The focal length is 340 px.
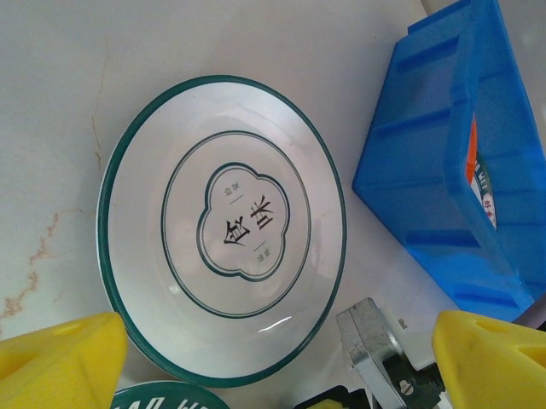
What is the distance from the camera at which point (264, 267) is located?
220 mm

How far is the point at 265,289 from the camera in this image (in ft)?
0.717

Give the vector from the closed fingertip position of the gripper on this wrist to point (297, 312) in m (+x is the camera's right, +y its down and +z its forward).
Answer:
(0.015, 0.040, 0.137)

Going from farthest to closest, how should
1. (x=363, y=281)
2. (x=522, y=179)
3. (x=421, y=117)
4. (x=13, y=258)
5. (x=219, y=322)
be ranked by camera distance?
1. (x=522, y=179)
2. (x=363, y=281)
3. (x=421, y=117)
4. (x=219, y=322)
5. (x=13, y=258)

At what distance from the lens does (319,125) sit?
27.9 cm

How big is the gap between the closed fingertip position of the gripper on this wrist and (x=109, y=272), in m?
0.087

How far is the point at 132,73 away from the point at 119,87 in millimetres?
11

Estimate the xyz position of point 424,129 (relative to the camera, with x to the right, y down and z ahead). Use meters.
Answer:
(0.123, -0.061, 0.273)

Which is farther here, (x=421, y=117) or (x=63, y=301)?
(x=421, y=117)

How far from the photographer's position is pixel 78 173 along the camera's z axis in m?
0.154

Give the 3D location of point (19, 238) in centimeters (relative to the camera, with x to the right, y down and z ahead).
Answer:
(-10.5, 1.4, 13.7)

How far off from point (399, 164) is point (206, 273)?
17.9cm

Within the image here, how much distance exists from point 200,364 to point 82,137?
0.416 feet

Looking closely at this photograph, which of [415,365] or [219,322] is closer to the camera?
[415,365]

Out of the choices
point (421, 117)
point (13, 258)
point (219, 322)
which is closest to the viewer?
point (13, 258)

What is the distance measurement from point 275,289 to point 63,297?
0.405 feet

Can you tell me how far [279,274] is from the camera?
0.746 feet

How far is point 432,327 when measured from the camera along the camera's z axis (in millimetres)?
404

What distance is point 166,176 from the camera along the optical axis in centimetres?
17.6

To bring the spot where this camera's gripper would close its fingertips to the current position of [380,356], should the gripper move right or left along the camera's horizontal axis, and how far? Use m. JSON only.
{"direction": "right", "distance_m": 0.045}

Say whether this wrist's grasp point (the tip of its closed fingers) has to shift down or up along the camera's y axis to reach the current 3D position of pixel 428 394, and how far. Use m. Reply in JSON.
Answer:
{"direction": "down", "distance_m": 0.046}

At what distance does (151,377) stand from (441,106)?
279 millimetres

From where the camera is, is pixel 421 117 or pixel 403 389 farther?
pixel 421 117

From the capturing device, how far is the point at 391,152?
289 mm

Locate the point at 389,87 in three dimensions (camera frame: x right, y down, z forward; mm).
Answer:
(120, -121, 346)

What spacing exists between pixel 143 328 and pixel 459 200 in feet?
0.712

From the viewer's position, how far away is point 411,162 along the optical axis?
0.265 metres
